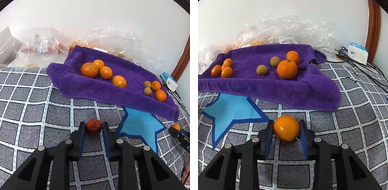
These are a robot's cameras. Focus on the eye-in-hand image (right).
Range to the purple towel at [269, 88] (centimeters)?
I'd estimate 13.7 cm.
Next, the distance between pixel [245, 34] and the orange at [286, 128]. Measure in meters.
That's roughly 0.442 m.
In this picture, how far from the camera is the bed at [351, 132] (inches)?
Looks like 4.3 in.
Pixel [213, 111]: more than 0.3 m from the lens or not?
nope
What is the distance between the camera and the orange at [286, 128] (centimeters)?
Maybe 9.7 cm.
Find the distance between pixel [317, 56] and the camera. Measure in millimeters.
About 258 mm.
